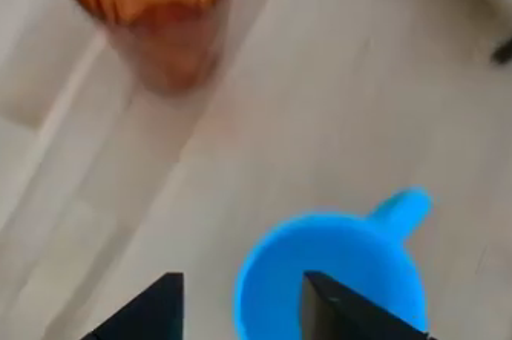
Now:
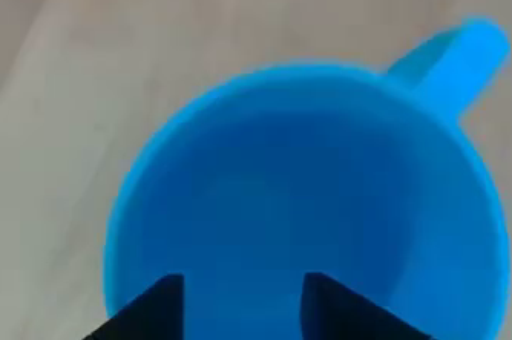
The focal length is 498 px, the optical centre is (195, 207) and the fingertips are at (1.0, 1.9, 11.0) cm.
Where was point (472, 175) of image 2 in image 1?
[409, 274]
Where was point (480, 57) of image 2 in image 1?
[416, 207]
